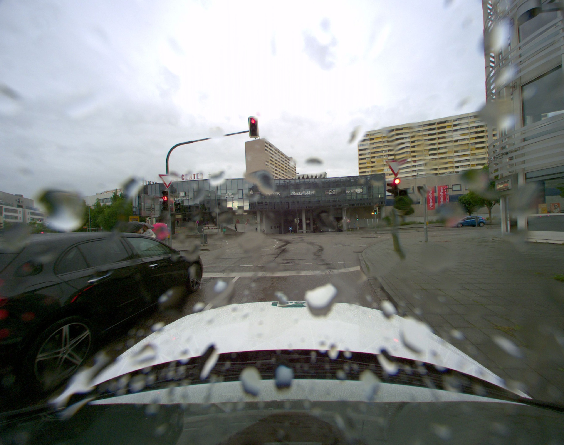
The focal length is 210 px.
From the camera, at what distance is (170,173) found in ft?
36.4

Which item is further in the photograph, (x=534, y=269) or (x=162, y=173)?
(x=162, y=173)

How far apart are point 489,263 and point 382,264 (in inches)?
107

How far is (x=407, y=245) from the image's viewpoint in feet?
35.7

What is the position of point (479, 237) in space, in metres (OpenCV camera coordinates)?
(11.59, 0.98, 12.65)

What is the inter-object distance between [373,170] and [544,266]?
5.79 m

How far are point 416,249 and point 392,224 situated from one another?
126 feet

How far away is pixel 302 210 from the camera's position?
53.0 m

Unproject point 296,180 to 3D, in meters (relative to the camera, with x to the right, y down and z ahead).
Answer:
(2.54, -9.53, 49.71)

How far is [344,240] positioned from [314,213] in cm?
4506

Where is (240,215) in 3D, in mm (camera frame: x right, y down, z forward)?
(-11074, -1338, 51723)

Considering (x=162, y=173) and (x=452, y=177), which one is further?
(x=452, y=177)

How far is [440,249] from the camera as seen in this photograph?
896 centimetres

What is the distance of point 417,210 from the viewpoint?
51.5 meters

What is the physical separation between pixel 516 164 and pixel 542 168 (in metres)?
1.02

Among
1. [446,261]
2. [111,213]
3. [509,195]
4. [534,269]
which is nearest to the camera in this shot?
[534,269]

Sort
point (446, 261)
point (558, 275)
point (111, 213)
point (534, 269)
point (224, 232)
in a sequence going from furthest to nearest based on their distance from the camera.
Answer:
point (111, 213) > point (224, 232) > point (446, 261) > point (534, 269) > point (558, 275)

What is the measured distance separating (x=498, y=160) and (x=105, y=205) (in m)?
89.1

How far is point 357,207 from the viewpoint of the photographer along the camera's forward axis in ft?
185

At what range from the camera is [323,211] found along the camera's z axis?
59.8 m

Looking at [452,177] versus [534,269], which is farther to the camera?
[452,177]

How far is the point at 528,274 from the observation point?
14.9ft

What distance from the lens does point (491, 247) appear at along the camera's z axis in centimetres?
866
